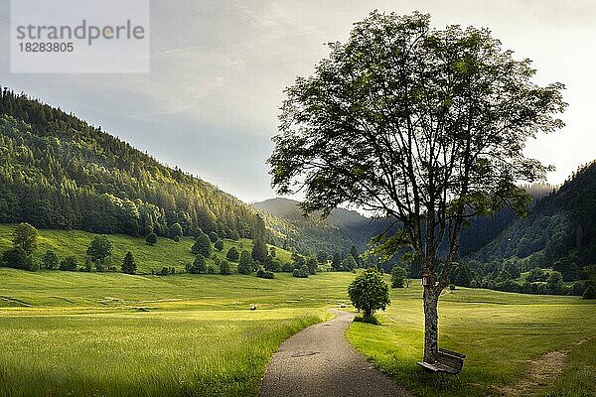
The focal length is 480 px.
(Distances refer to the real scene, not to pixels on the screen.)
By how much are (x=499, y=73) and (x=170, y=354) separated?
2302 centimetres

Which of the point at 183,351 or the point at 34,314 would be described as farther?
the point at 34,314

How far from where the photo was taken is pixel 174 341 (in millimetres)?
36125

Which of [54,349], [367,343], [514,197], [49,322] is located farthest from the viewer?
[49,322]

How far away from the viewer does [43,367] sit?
23344 millimetres

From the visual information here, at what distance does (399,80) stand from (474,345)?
102 ft

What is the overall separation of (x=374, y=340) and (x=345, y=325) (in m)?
20.0

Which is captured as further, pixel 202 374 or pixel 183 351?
pixel 183 351

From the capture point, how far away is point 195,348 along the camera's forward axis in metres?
30.1

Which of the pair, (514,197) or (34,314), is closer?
(514,197)

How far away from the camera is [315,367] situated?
25641 millimetres

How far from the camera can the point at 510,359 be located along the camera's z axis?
34.9 metres

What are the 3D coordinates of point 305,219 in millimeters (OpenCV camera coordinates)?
(470, 1348, 30578)

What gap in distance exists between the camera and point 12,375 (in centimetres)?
2173

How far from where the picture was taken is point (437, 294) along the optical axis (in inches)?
956

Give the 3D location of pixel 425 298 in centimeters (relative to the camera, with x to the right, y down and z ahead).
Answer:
(643, 503, 2442)

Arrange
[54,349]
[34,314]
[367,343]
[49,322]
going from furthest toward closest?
1. [34,314]
2. [49,322]
3. [367,343]
4. [54,349]

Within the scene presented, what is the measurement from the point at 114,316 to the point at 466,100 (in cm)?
6446

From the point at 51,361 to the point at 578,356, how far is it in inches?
1446

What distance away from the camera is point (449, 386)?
790 inches

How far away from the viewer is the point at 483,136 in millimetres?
24156

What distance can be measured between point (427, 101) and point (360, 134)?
3.94 meters

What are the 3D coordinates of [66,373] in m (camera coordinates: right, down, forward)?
(-10.35, 7.83, 21.62)
